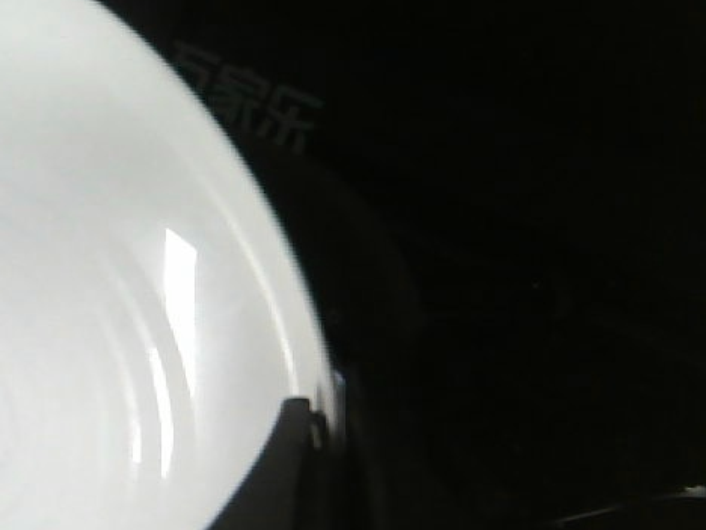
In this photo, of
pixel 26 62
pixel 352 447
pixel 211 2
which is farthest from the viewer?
pixel 211 2

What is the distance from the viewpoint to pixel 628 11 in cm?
17.7

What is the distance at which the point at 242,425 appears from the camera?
0.123 m

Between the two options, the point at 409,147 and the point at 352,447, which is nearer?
the point at 352,447

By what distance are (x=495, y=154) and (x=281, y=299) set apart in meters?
0.087

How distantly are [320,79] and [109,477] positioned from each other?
0.108 m

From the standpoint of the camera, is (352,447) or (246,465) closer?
(352,447)

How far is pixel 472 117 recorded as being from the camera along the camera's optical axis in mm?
182

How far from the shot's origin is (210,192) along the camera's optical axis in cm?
11.7

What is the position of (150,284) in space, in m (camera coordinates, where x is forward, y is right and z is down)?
(0.123, -0.034, 0.003)

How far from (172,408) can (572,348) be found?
0.096 meters

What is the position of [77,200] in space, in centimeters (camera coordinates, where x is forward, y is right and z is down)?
(12.3, -4.6, -1.1)

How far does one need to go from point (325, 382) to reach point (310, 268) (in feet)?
0.224

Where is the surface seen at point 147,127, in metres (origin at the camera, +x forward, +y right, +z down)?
(0.118, -0.033, -0.022)

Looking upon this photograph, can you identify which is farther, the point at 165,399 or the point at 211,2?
the point at 211,2

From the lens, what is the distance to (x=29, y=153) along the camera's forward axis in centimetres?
12.3

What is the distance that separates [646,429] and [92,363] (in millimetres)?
122

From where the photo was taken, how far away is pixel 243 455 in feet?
0.400

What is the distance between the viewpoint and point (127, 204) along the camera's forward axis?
12.2 cm

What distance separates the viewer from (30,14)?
0.377ft

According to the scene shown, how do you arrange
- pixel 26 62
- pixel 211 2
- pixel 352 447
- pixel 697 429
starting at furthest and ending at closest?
pixel 211 2, pixel 697 429, pixel 26 62, pixel 352 447

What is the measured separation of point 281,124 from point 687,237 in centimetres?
10.0

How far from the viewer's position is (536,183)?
0.587 feet
